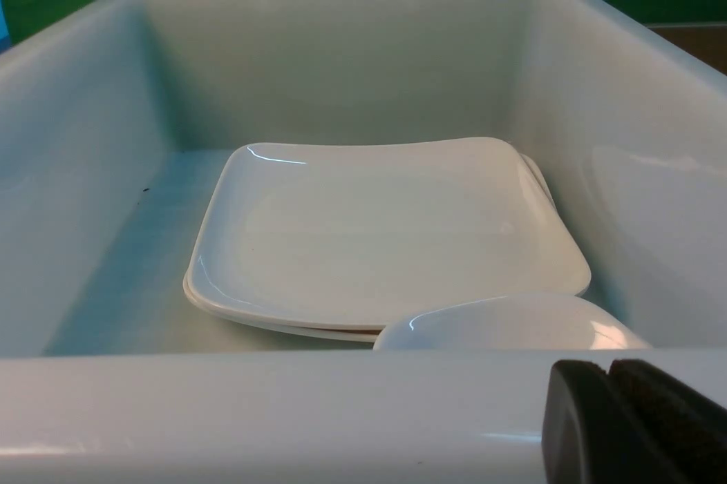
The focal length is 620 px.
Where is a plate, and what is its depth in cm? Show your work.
Location: (381, 235)
Edges: (194, 245), (571, 235)
Size in the image = sqrt((571 - 194)**2 + (245 - 235)**2) = 377 px
Actual size ~ 25.2 cm
Distance = focal length * actual size / size in the image = 620 * 25.2 / 377 = 41.4 cm
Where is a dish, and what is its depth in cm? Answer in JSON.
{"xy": [513, 324], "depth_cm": 32.0}
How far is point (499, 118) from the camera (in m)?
0.576
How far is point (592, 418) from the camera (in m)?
0.097
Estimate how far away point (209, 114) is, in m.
0.570
